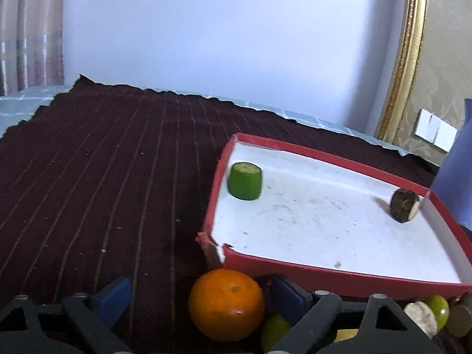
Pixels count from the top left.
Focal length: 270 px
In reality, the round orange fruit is 39mm wide.
